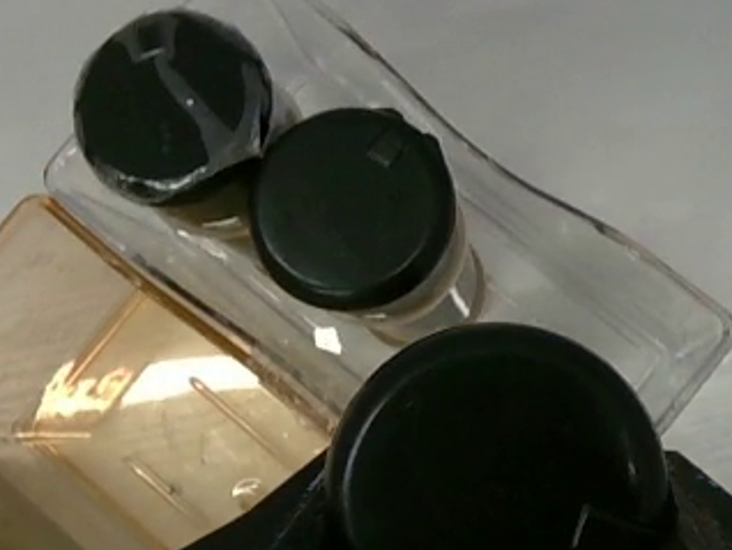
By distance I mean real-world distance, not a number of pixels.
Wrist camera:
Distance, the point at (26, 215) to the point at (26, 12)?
~11.4 cm
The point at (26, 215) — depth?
~24.0 cm
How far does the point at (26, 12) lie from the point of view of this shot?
~32.5 cm
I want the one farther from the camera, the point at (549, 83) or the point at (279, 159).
the point at (549, 83)
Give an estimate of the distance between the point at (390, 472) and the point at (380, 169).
~8.2 cm
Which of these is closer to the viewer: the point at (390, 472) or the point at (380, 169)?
the point at (390, 472)
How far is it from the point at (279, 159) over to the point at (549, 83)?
~13.2 cm
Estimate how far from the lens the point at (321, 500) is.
~11.5 cm
